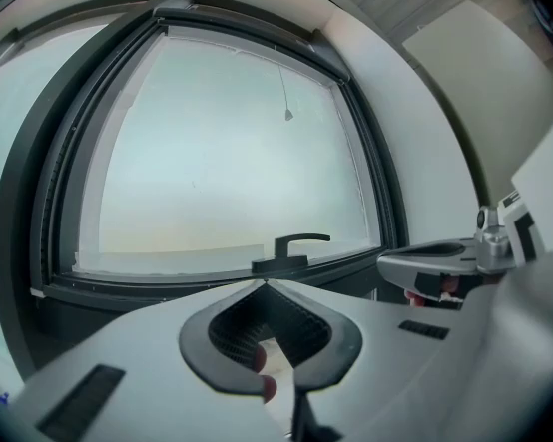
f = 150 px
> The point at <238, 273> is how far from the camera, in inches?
9.7
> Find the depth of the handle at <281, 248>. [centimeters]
28.7
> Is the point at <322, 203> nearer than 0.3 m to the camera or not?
no
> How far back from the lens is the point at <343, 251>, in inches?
15.9
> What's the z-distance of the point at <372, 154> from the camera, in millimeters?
474
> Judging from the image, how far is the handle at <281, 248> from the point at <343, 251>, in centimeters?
21.6
